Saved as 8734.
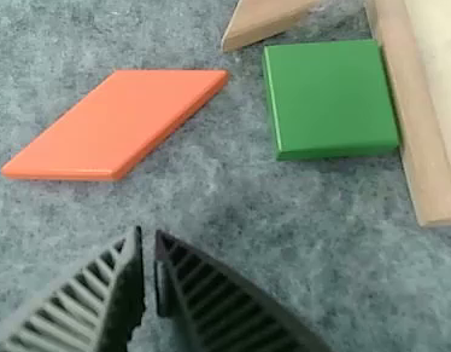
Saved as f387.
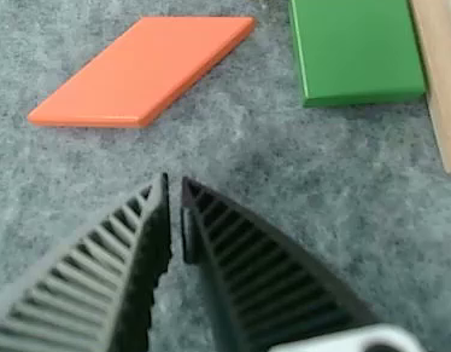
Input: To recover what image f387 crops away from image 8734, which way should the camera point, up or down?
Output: up
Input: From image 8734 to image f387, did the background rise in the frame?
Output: yes
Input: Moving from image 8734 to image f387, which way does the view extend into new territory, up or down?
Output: down
